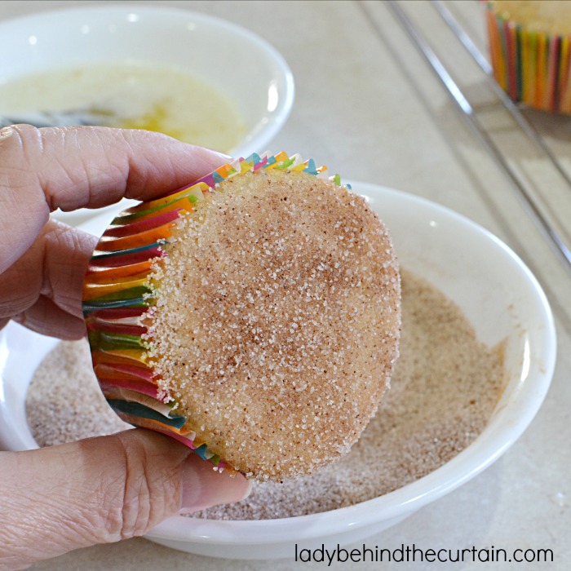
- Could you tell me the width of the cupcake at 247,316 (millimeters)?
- Around 68 millimetres.
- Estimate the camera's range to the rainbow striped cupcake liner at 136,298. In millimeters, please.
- Around 241 millimetres.
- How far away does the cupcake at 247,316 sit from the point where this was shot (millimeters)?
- Around 245 millimetres.
